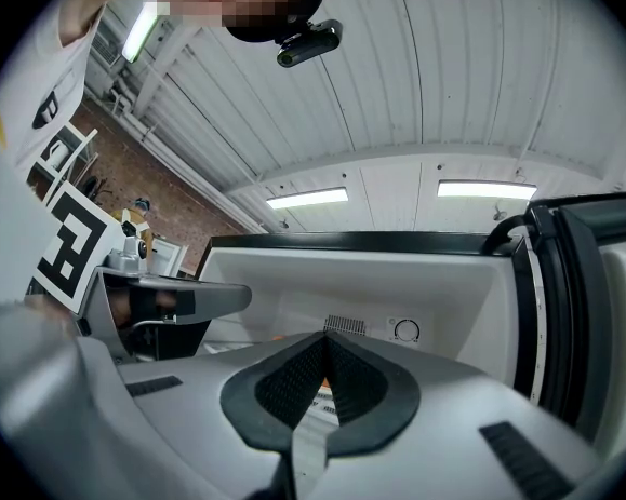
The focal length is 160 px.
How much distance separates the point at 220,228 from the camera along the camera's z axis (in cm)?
283.1

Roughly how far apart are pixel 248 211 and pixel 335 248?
3586 mm

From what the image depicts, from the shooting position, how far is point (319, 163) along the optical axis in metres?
1.781

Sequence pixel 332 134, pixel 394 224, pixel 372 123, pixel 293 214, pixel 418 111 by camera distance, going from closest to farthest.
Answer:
1. pixel 418 111
2. pixel 372 123
3. pixel 332 134
4. pixel 394 224
5. pixel 293 214

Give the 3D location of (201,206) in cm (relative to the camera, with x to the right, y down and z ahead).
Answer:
(-191.3, -73.9, 248.5)

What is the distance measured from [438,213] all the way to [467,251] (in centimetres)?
273.5

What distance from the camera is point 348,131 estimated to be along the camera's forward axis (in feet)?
4.717

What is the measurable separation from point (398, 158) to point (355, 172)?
2.061 ft

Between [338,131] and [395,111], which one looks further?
[338,131]

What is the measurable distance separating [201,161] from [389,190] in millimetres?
2929

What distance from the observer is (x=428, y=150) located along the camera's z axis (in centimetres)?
121.8

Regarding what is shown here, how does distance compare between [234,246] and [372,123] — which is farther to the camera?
[372,123]

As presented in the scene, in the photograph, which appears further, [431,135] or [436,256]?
[431,135]

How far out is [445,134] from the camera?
1100 millimetres

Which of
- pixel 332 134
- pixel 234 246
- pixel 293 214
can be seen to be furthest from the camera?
pixel 293 214

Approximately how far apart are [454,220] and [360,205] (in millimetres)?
1607

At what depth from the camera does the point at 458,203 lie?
5.829 feet

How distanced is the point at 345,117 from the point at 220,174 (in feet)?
7.207

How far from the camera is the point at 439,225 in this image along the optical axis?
7.593ft

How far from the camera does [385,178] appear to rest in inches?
73.08

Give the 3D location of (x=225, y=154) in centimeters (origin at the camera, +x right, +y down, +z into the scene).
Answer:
(-128.4, -137.5, 204.5)

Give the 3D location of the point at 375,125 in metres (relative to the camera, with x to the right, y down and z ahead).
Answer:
(0.596, -1.224, 1.305)

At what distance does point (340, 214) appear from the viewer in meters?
2.808
